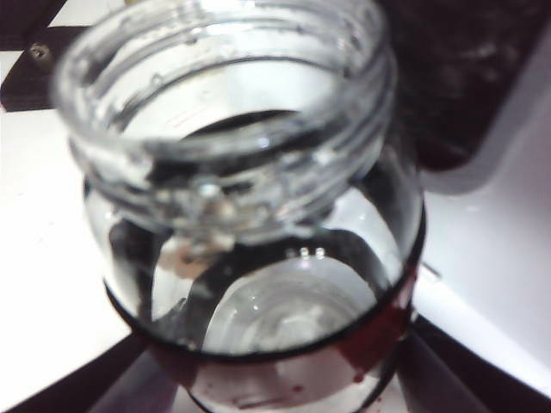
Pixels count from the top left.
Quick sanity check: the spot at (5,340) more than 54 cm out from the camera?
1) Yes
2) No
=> 2) No
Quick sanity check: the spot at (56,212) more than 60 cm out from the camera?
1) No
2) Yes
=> 1) No
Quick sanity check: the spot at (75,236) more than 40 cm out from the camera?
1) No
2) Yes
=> 1) No
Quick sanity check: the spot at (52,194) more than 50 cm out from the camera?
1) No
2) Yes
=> 1) No
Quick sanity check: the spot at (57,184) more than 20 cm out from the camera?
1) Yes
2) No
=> 1) Yes
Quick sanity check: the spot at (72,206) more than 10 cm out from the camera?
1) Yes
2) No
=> 1) Yes
